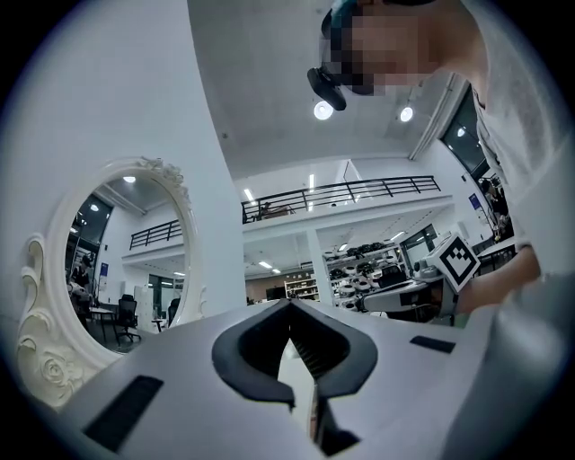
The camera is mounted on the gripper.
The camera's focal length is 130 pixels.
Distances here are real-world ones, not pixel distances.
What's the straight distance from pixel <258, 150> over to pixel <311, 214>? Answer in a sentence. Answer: The distance separating pixel <258, 150> and pixel <311, 214> is roughly 9.0 ft.
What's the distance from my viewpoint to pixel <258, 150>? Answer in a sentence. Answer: Seen from the camera, pixel <258, 150> lies at a depth of 12.9 ft.
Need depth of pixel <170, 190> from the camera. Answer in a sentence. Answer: By my estimate, pixel <170, 190> is 1.5 ft from the camera.
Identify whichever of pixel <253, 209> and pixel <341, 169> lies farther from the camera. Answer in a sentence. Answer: Seen from the camera, of pixel <253, 209> and pixel <341, 169> the further one is pixel <341, 169>.
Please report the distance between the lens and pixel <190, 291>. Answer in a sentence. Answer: From the lens, pixel <190, 291> is about 1.5 ft away.
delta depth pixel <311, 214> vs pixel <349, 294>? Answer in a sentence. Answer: The distance from the camera to pixel <311, 214> minus the distance to pixel <349, 294> comes out to 1.9 ft.
